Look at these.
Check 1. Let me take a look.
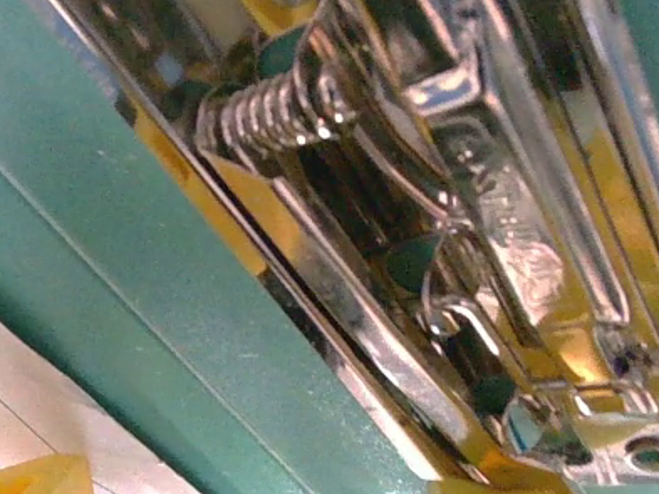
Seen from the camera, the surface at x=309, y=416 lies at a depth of 3.4 in.
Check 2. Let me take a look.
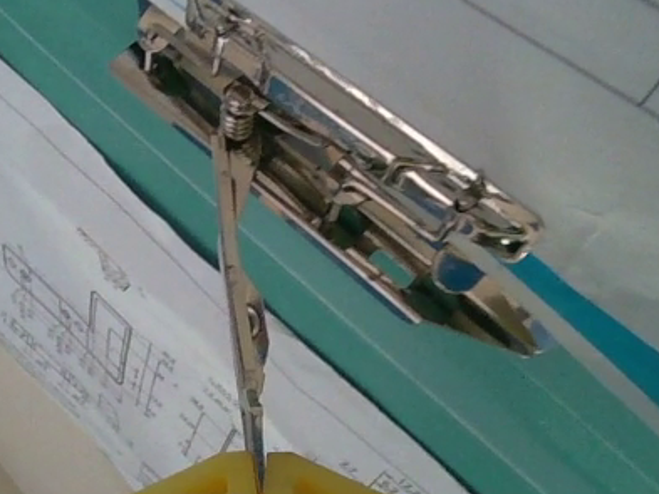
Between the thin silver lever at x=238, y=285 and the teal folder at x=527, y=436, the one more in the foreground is the thin silver lever.
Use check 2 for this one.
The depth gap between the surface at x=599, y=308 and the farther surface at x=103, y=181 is 3.1 in.
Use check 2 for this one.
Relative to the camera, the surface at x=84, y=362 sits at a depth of 10.8 in.
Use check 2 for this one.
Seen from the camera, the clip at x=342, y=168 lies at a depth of 4.6 in.
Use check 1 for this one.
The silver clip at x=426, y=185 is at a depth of 2.4 in.
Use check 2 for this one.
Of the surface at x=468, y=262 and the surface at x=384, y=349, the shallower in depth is the surface at x=468, y=262.
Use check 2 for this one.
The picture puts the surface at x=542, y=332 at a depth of 4.3 in.
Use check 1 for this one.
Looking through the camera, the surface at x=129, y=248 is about 2.8 in away.
